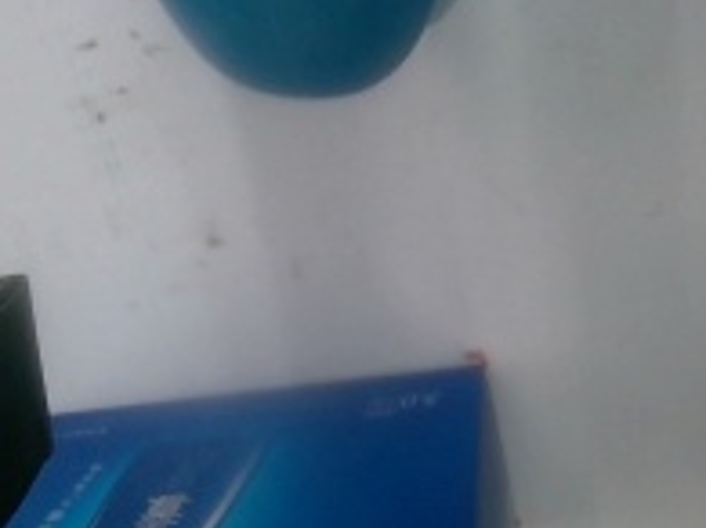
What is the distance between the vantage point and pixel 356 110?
34.0 centimetres

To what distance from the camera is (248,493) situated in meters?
0.31

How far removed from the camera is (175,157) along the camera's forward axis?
36.2 centimetres

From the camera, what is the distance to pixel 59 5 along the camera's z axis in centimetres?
34.6

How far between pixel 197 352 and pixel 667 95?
0.25 m

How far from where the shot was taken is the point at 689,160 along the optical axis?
1.066 feet

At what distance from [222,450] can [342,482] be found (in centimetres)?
6.8

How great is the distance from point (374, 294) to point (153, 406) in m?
0.13

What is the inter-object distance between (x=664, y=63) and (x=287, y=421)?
0.22 m

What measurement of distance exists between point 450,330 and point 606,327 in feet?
0.23

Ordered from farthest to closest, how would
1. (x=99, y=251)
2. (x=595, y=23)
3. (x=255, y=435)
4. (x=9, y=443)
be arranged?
(x=99, y=251), (x=255, y=435), (x=595, y=23), (x=9, y=443)

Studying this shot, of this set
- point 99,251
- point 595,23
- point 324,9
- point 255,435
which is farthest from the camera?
point 99,251

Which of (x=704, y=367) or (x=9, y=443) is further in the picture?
(x=704, y=367)

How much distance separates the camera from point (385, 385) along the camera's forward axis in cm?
37.4

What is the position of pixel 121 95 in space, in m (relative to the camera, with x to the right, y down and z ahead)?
(-0.105, -0.076, 0.356)

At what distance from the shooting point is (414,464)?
30.6 centimetres

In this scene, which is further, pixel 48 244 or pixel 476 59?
pixel 48 244

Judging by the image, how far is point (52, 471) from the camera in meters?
0.36

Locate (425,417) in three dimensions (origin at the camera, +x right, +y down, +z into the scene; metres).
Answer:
(0.031, 0.066, 0.338)

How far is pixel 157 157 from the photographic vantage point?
0.36m

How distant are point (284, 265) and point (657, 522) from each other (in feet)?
0.74

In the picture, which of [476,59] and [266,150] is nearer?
[476,59]

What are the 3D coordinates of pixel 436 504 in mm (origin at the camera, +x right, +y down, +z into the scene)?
(30, 87, 281)
